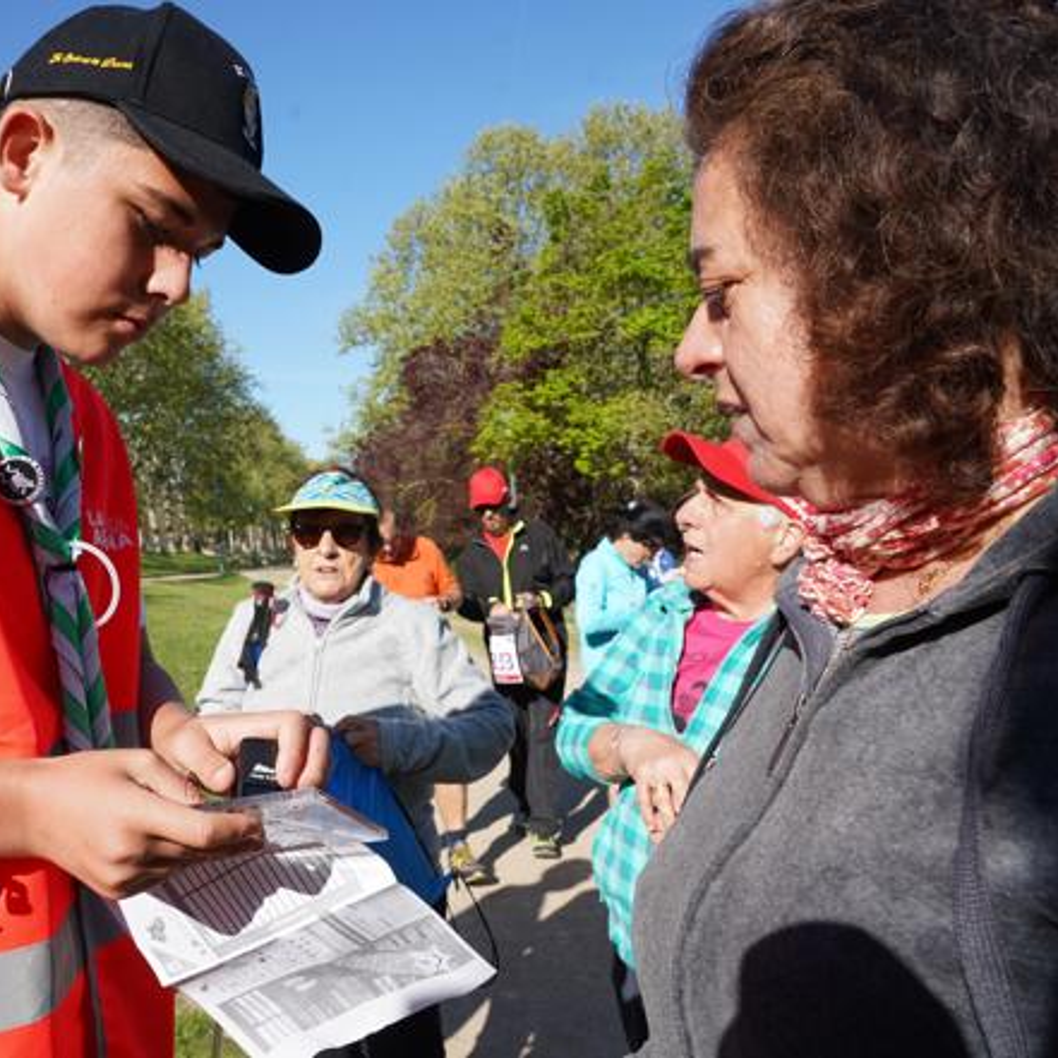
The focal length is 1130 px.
[request] Which object has the greater depth, the plaid shirt or the patterned neck scarf at column 10, row 445?
[reply] The plaid shirt, it's more distant.
